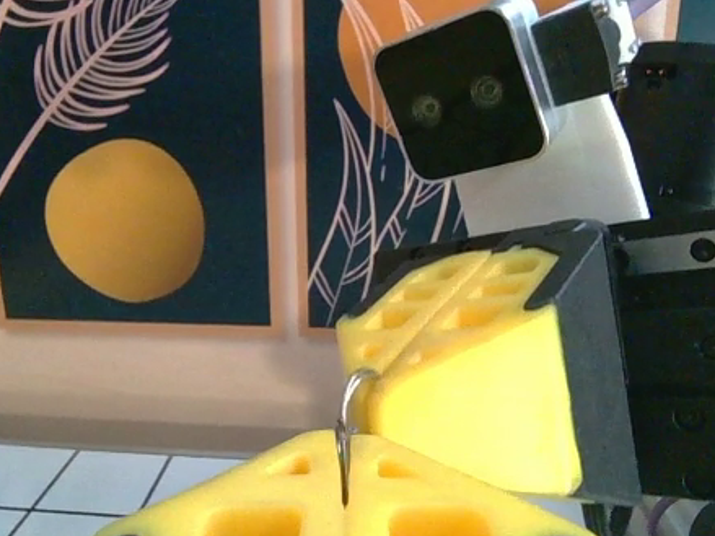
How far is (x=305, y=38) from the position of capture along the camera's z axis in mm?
616

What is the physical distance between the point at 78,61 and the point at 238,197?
21.2 centimetres

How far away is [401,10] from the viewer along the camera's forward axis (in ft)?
1.984

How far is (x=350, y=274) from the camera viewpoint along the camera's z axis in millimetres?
691

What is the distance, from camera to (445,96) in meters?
0.175

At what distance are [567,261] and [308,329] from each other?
59.2 centimetres

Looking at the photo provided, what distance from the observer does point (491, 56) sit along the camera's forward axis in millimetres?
165

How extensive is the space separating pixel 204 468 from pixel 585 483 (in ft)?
1.923

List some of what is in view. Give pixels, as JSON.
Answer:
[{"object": "keyring", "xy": [349, 403]}]

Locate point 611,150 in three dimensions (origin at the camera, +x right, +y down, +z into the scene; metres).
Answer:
(0.067, -0.031, 0.170)

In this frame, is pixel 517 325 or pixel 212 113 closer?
pixel 517 325

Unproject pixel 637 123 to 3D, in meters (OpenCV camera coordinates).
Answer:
(0.097, -0.050, 0.224)

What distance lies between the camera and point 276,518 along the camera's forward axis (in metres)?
0.073

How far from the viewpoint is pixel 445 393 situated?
11.1cm

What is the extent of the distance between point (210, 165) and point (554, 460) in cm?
59.3

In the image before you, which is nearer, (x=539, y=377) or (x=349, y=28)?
(x=539, y=377)

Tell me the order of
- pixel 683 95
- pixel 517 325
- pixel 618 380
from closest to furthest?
pixel 517 325 < pixel 618 380 < pixel 683 95

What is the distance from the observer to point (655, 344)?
0.525 ft
